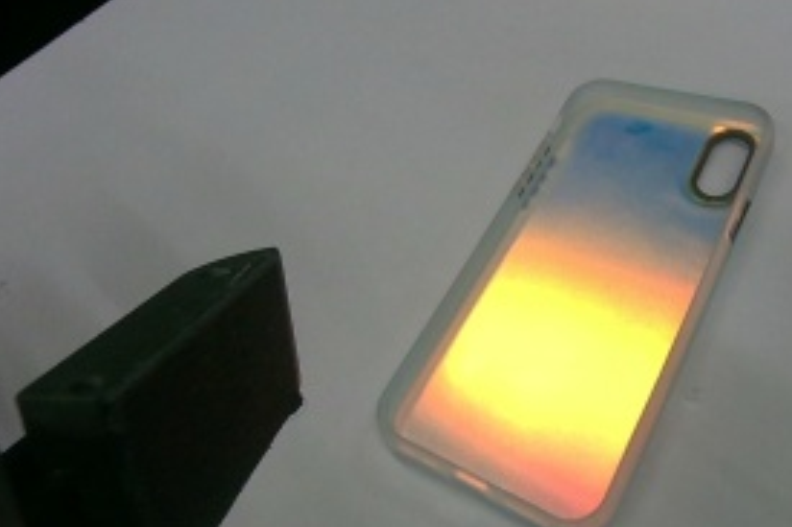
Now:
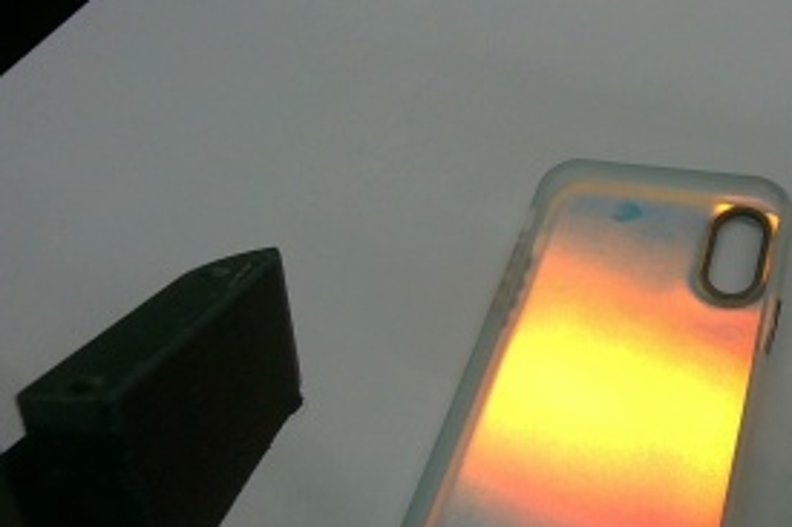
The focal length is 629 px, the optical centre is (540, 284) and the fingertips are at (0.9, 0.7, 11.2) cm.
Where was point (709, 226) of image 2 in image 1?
[705, 143]
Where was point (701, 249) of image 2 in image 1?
[695, 161]
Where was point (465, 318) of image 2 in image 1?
[492, 198]
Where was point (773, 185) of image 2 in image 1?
[762, 112]
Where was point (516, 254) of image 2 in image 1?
[542, 150]
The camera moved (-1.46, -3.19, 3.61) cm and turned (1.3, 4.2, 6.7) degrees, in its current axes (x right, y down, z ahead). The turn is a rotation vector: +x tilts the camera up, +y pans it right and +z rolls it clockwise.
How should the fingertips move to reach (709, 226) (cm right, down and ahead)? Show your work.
Match in image 1: (705, 143)
Lens distortion: small
Corrected for the turn = (705, 143) rotated by (-1.3, -4.2, -6.7) degrees = (640, 145)
Shift in y = 145 - 226 = -81 px
Pixels from centre = 145 - 284 = -139 px
Depth = (focal length * move down - pixels from centre * move ahead) / shift = (629 * (-3.19) - (-139) * 3.61) / (-81) = (-2006.51 - (-501.79)) / (-81) = -1504.72 / (-81) = 18.6 cm
Right of the camera = (x - centre x) * depth / focal length = (709 - 540) * 18.6 / 629 = 5.0 cm
Down from the camera = (y - centre y) * depth / focal length = (226 - 284) * 18.6 / 629 = -1.7 cm
From the fingertips = (right, down, depth) - fingertips = (5.0, -1.7, 18.6) - (0.9, 0.7, 11.2) = (4.1, -2.4, 7.4) cm
Between the fingers? no
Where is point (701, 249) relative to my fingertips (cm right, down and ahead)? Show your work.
Match in image 1: (695, 161)
Lens distortion: small
Corrected for the turn = (695, 161) rotated by (-1.3, -4.2, -6.7) degrees = (632, 163)
Shift in y = 163 - 249 = -86 px
Pixels from centre = 163 - 284 = -121 px
Depth = (focal length * move down - pixels from centre * move ahead) / shift = (629 * (-3.19) - (-121) * 3.61) / (-86) = (-2006.51 - (-436.81)) / (-86) = -1569.7 / (-86) = 18.3 cm
Right of the camera = (x - centre x) * depth / focal length = (701 - 540) * 18.3 / 629 = 4.7 cm
Down from the camera = (y - centre y) * depth / focal length = (249 - 284) * 18.3 / 629 = -1.0 cm
From the fingertips = (right, down, depth) - fingertips = (4.7, -1.0, 18.3) - (0.9, 0.7, 11.2) = (3.8, -1.7, 7.1) cm
Between the fingers? no
